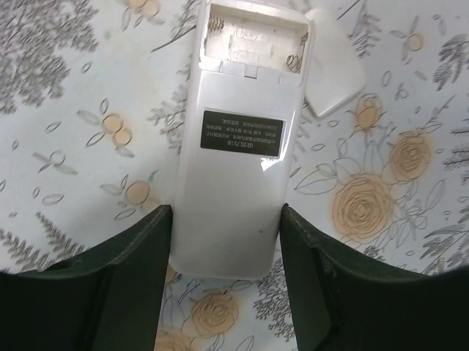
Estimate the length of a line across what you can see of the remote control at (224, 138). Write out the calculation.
True size ≈ 5.3 cm
Edge pixels: (183, 133), (292, 148)
Size in the image = √((292 − 183)² + (148 − 133)²) = 110 px
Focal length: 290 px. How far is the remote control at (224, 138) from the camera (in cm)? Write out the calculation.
Depth = focal length × true size / size in the image = 290 × 5.3 / 110 = 14.0 cm
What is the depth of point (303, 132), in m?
0.157
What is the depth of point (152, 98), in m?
0.142
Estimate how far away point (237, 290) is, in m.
0.165
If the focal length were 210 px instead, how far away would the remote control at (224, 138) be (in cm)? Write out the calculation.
Depth = focal length × true size / size in the image = 210 × 5.3 / 110 = 10.1 cm
